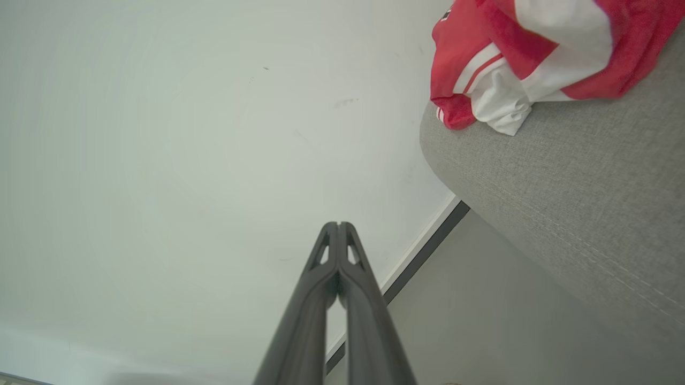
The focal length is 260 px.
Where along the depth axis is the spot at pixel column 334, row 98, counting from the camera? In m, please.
0.538 m
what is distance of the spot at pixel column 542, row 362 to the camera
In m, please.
0.427 m
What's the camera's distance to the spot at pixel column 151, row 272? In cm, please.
70.8 cm
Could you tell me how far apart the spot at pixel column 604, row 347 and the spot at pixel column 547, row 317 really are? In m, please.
0.091 m
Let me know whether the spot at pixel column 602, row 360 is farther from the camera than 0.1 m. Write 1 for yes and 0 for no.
1
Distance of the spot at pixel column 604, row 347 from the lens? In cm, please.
36.2 cm
